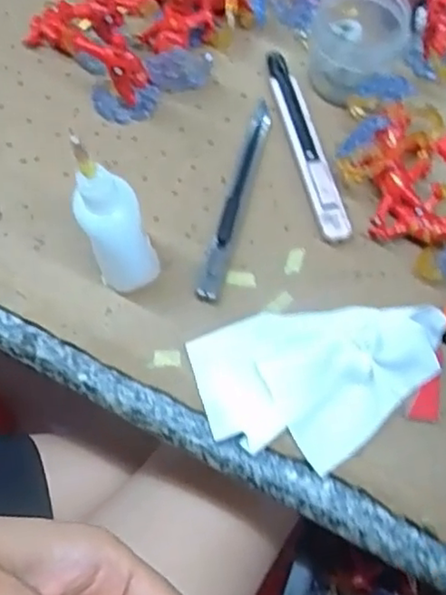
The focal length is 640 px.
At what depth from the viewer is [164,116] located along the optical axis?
39.8 cm

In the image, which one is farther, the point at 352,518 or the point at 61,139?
the point at 61,139

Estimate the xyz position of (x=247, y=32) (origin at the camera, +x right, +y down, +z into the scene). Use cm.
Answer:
(1.6, -16.4, 42.5)

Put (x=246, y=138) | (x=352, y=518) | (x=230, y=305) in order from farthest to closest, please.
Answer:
(x=246, y=138)
(x=230, y=305)
(x=352, y=518)

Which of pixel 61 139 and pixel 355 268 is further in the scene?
pixel 61 139

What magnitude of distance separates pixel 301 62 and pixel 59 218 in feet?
0.597

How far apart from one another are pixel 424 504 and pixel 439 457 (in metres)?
0.025

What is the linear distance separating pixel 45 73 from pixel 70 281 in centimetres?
14.3

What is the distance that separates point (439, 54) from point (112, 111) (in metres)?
0.191

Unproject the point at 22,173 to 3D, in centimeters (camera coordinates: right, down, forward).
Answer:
(-11.4, -6.8, 38.2)

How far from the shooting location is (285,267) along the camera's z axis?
0.351m

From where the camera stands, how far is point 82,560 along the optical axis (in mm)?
205

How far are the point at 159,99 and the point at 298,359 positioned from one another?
188mm

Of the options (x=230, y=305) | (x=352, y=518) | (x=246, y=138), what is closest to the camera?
(x=352, y=518)

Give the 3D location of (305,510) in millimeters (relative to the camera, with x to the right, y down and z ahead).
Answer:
(41, 106, 308)

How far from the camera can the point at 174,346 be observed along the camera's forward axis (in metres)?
0.333

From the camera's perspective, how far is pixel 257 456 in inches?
12.45

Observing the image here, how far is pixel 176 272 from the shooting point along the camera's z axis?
1.144ft

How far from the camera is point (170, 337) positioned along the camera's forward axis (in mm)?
334

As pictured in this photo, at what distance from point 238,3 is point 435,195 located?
0.567 feet

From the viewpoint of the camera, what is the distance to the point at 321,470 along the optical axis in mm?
306

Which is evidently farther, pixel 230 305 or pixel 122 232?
pixel 230 305

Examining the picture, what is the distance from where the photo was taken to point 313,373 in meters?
0.311
